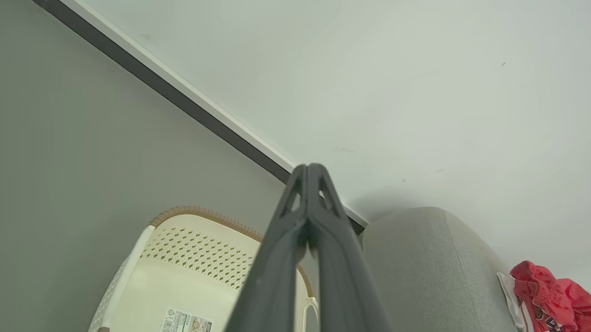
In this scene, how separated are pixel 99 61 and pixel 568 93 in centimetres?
94.7

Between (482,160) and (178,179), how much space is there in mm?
705

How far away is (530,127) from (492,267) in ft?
1.044

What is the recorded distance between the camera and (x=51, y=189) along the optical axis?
0.432m

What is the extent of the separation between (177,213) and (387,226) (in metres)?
0.494

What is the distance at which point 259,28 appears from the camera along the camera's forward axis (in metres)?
0.526

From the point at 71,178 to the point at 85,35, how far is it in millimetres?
305

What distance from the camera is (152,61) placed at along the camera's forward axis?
59.3 centimetres

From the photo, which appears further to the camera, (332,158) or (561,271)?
(561,271)

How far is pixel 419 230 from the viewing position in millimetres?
663

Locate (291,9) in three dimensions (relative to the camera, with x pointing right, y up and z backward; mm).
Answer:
(-7, 270, -495)

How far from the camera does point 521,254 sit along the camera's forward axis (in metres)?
1.009

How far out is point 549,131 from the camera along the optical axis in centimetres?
63.9

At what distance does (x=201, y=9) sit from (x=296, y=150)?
0.382 metres

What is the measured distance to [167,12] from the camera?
51.9 centimetres

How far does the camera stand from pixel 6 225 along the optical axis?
0.380m

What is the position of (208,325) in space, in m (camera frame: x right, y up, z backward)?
(-0.143, -0.262, -0.507)

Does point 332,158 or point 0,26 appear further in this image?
point 332,158

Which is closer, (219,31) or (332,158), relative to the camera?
(219,31)

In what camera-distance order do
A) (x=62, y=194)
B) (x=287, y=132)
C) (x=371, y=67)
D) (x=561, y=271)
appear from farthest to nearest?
(x=561, y=271) → (x=287, y=132) → (x=371, y=67) → (x=62, y=194)

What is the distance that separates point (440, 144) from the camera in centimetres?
69.5

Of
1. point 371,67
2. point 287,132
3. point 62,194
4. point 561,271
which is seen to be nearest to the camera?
point 62,194

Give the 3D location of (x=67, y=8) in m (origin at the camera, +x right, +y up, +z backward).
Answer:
(-0.420, 0.289, -0.521)
